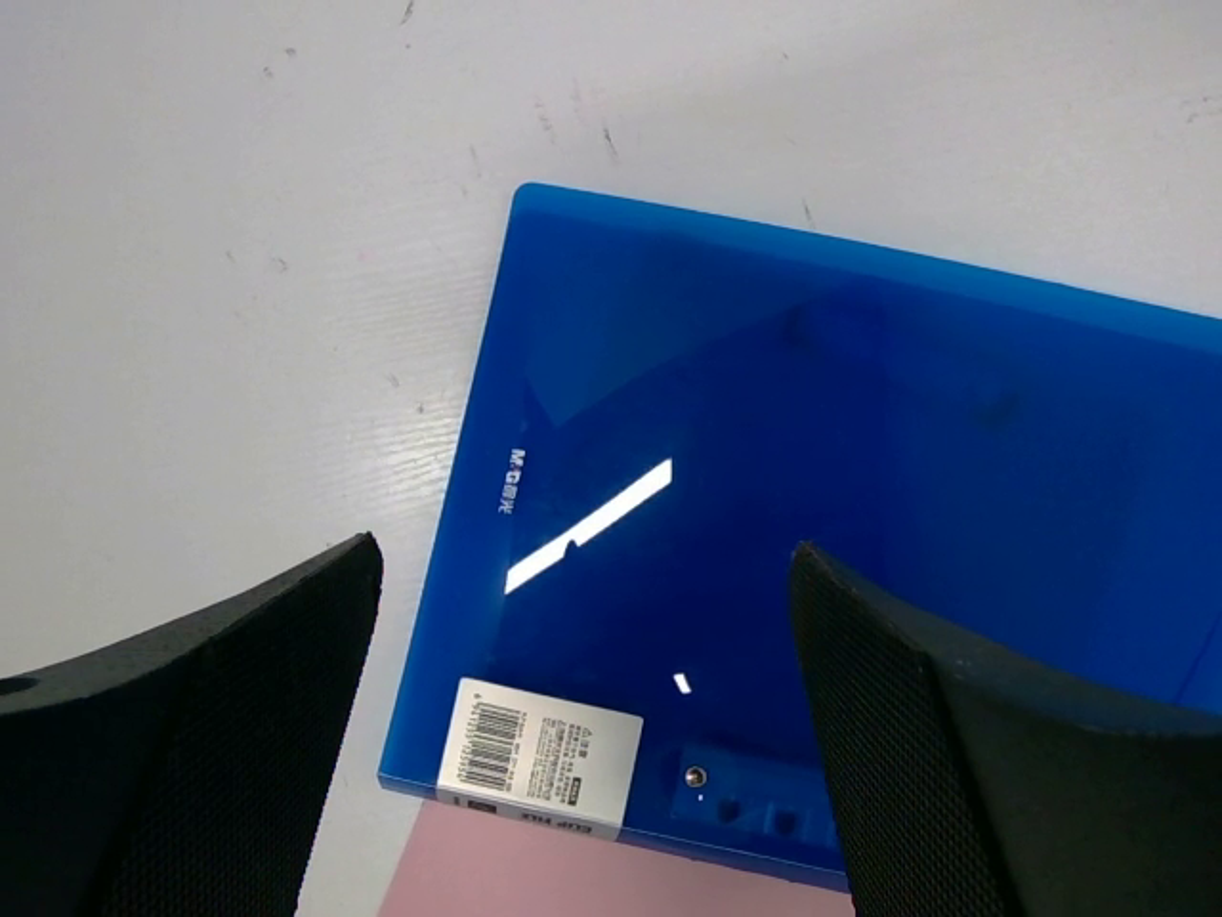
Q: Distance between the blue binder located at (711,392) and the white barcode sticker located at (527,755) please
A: Somewhere around 15.3 cm.
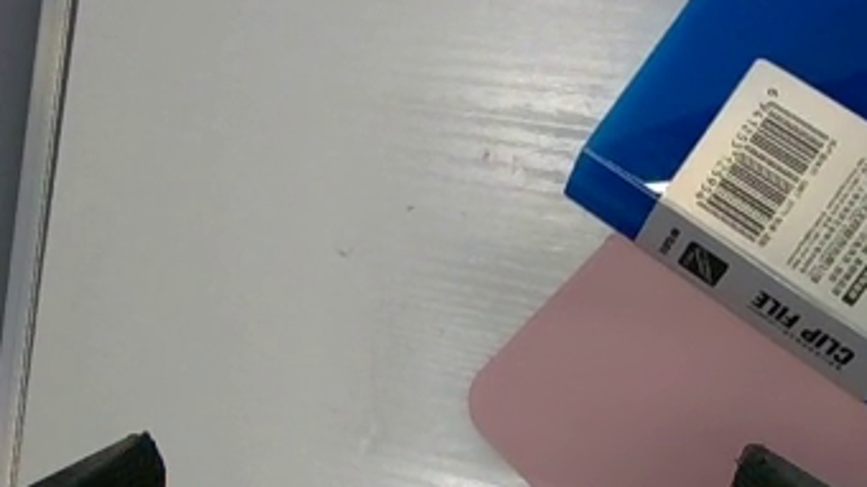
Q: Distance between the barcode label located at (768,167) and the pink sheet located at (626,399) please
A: Somewhere around 6.8 cm.
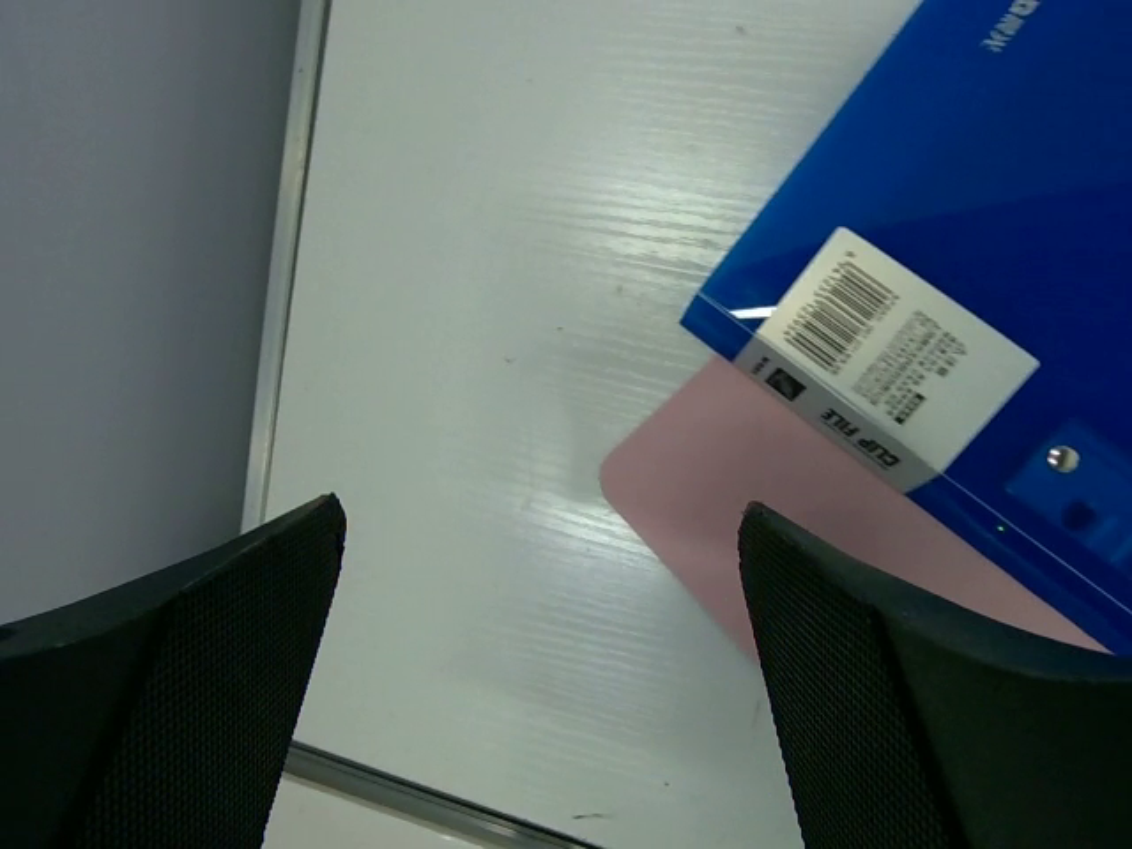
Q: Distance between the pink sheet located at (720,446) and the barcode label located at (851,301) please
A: Somewhere around 6.3 cm.
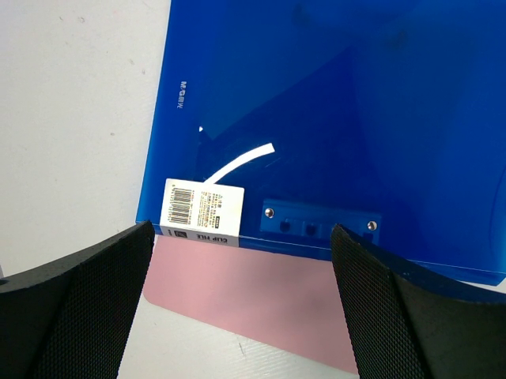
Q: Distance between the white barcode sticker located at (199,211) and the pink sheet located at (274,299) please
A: Somewhere around 10.3 cm.
